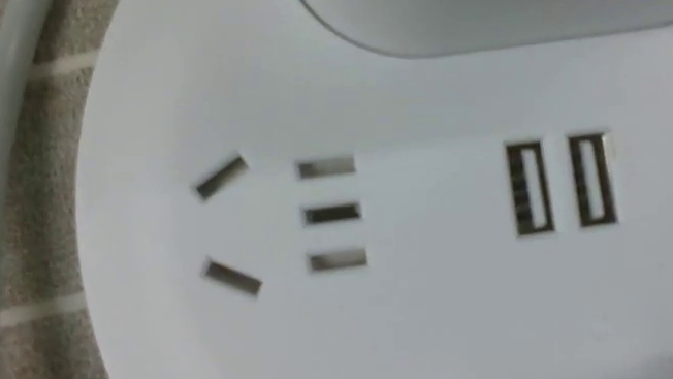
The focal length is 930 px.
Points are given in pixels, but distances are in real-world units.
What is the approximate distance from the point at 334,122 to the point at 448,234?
0.070ft

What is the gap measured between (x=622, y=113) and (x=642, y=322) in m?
0.028

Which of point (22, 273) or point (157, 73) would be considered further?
point (22, 273)

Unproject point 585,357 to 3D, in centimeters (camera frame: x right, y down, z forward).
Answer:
(3.3, 2.2, 12.2)

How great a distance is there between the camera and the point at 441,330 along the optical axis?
123mm

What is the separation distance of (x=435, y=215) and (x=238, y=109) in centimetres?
3.0

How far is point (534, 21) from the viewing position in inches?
4.34

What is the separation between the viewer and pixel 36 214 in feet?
0.519

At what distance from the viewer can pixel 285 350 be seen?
0.124 metres

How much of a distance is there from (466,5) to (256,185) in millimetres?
41

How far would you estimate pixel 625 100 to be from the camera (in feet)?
0.405

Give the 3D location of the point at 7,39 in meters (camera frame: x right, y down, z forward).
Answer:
(-0.053, -0.024, 0.156)

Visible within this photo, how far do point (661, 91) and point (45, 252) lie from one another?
0.329ft

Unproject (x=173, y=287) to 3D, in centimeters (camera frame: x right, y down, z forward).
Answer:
(-2.1, 1.3, 12.7)

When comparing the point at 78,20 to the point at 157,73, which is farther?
the point at 78,20

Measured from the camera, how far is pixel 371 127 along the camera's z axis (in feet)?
0.410

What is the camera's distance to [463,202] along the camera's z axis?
12.4 centimetres

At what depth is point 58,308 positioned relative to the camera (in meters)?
0.157

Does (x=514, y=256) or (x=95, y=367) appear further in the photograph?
(x=95, y=367)

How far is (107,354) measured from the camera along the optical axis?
0.425 ft

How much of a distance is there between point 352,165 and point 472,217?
0.017 meters
